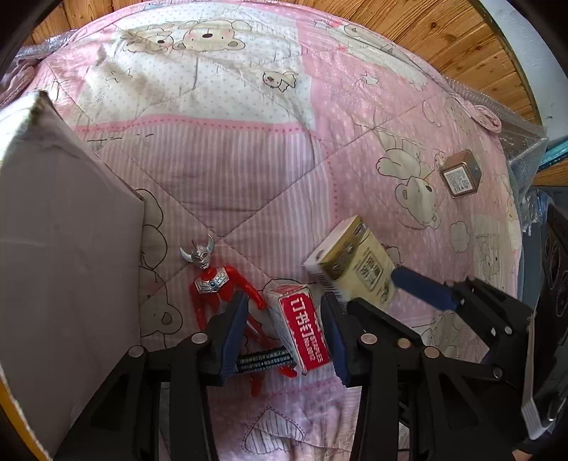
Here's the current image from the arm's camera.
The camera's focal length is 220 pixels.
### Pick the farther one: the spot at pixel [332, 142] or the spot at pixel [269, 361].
spot at pixel [332, 142]

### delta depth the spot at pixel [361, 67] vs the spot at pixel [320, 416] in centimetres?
5.3

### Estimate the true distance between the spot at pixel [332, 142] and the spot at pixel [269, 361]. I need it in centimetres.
17.9

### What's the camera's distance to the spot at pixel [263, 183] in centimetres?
15.6

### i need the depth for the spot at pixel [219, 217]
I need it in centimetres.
14.5

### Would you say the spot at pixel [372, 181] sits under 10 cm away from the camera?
Nope

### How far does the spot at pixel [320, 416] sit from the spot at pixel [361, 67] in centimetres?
40.1

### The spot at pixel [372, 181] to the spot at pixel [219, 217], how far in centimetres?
13.9

